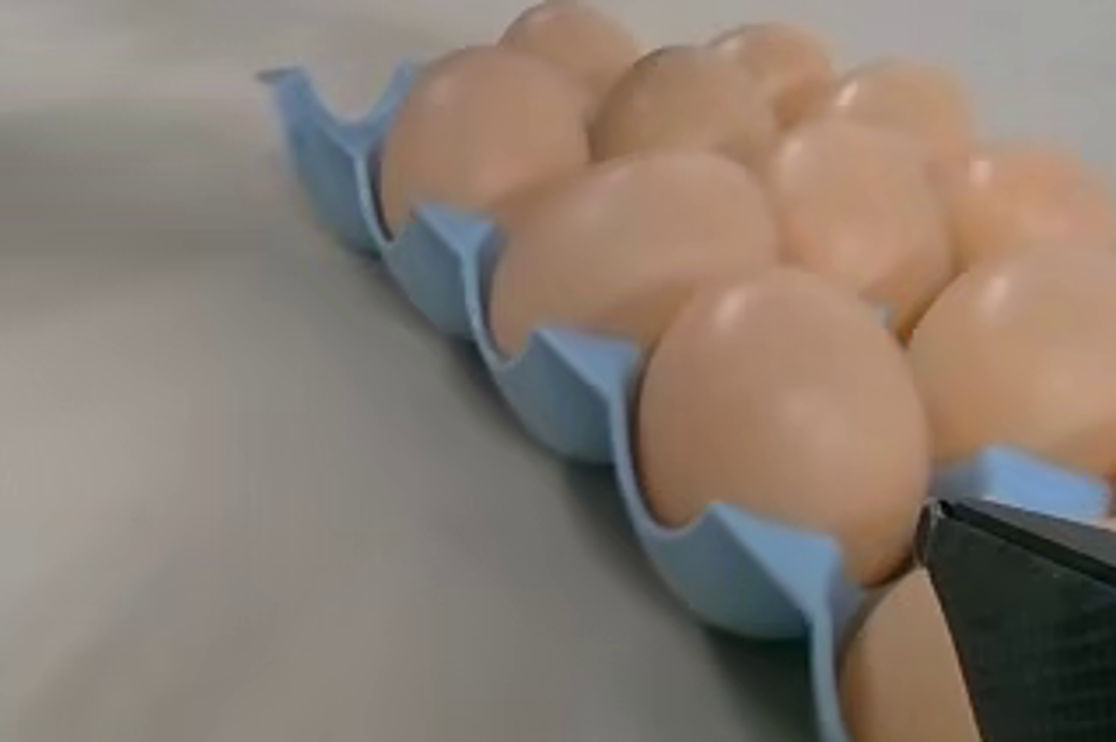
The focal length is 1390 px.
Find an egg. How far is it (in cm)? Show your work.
Position in the image: (778, 407)
Endpoints: (644, 371), (929, 456)
Size in the image = sqrt((929 - 644)^2 + (456 - 371)^2) = 297 px
True size ≈ 4.1 cm
Distance from the camera = focal length * true size / size in the image = 1390 * 4.1 / 297 = 19.2 cm
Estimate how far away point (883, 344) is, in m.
0.195
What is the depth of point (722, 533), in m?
0.182
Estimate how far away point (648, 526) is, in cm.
19.8
